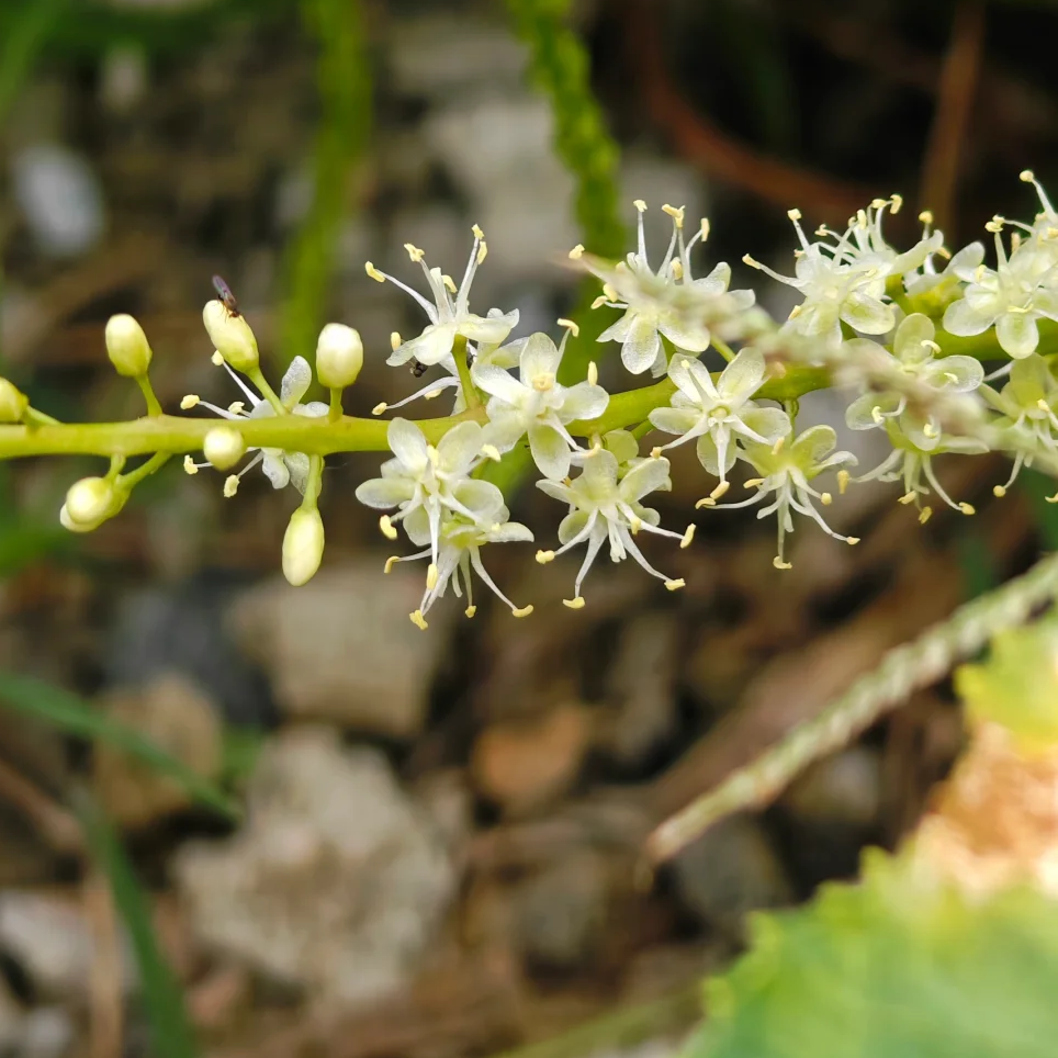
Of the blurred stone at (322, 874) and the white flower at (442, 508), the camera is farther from the blurred stone.
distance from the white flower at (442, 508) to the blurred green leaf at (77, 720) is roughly 6.1 cm
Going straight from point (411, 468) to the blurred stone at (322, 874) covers 8.1 cm.
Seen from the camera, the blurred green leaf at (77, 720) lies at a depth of 19.4 cm.
